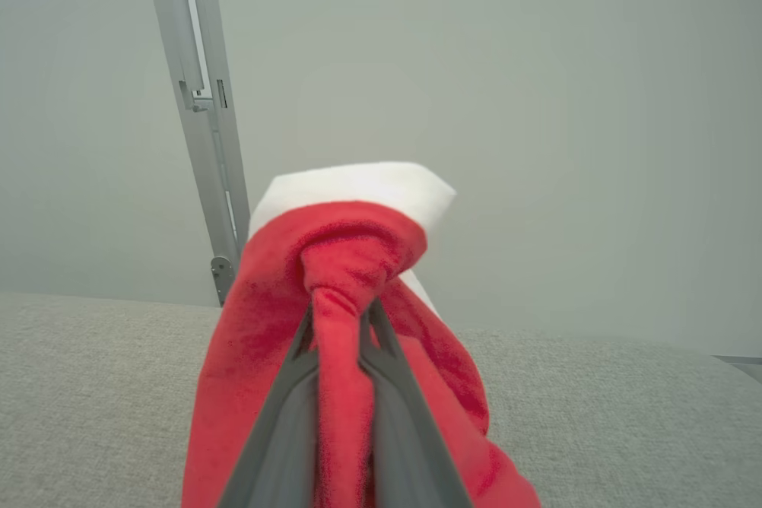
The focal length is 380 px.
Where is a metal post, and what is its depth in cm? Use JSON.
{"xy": [209, 144], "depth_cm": 54.2}
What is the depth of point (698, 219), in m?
0.522
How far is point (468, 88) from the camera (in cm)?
46.9
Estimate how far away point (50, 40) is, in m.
0.476
